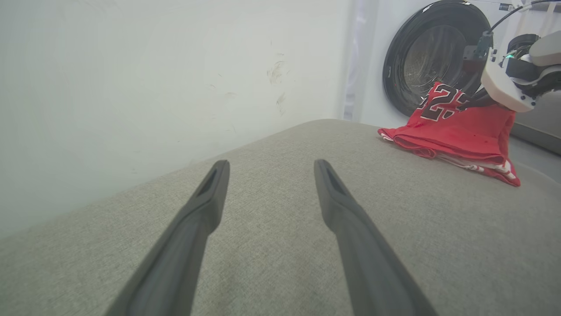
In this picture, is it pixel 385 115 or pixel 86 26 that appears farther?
pixel 385 115

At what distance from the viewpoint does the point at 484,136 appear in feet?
1.080

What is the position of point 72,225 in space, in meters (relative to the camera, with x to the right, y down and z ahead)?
(-0.228, 0.085, 0.225)

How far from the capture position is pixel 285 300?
14.7cm

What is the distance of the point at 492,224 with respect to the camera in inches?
8.67

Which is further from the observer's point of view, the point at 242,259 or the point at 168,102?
the point at 168,102

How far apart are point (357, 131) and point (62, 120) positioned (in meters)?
0.572

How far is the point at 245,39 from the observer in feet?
1.917

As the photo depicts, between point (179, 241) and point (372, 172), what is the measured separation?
29.6 cm

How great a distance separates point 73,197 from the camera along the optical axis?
39.2 centimetres

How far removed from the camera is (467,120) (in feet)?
1.128

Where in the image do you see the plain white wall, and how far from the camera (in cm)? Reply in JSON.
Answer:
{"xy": [153, 79], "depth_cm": 44.8}

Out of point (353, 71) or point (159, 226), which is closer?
point (159, 226)

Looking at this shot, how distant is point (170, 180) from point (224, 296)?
0.703 ft

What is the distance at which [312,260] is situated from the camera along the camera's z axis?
177 mm

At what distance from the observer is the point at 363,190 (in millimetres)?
268

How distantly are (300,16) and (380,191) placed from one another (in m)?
0.660

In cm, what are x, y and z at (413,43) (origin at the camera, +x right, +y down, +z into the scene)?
(53.5, -42.4, 84.6)
